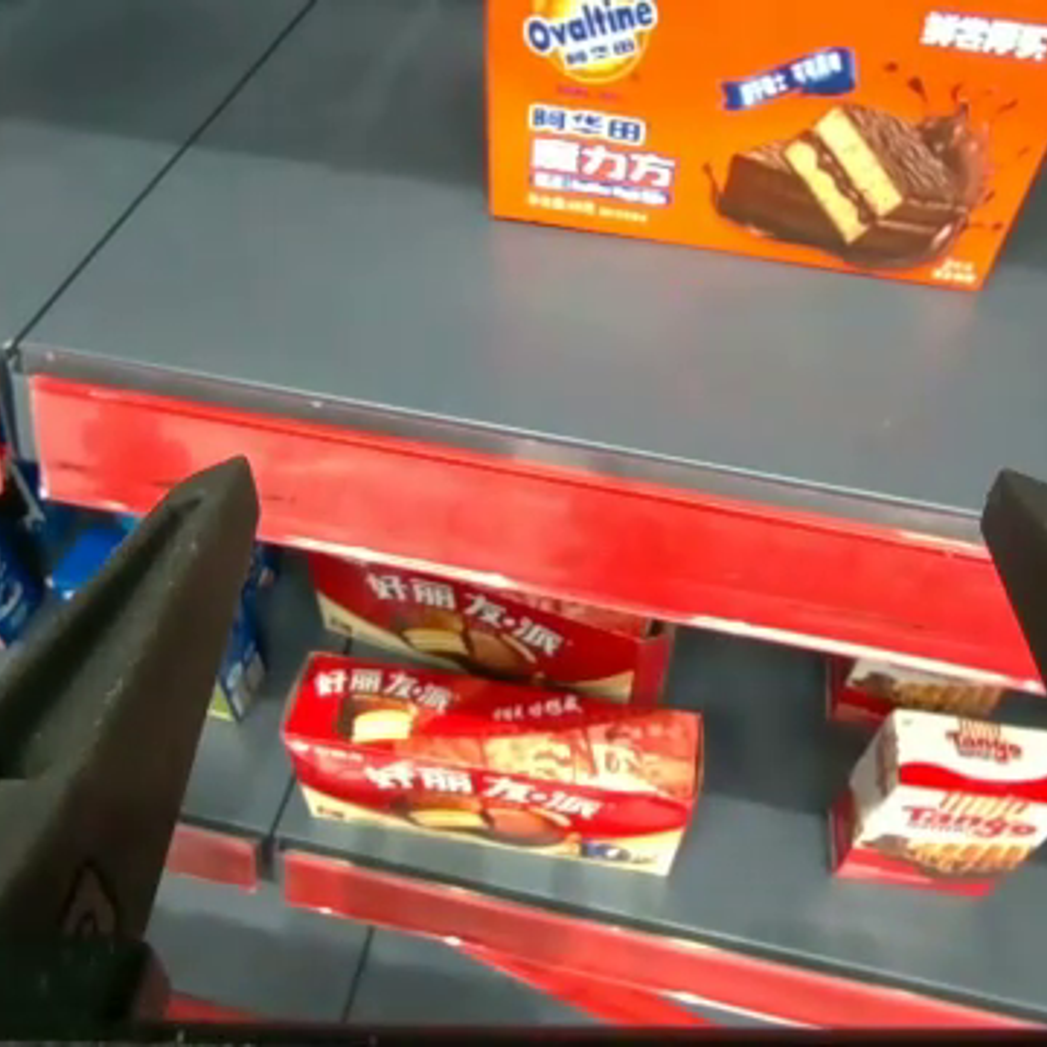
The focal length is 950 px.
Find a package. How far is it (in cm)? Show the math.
Pixel: (548, 772)
Edge pixels: (283, 728), (693, 796)
Span in pixels = √((693 − 283)² + (796 − 728)²) = 416 px
Actual span ≈ 24.0 cm
Distance from the camera = focal length × actual span / span in pixels = 950 × 24.0 / 416 = 54.8 cm
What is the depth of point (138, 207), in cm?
34.4
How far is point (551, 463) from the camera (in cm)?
28.2
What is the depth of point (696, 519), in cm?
27.7
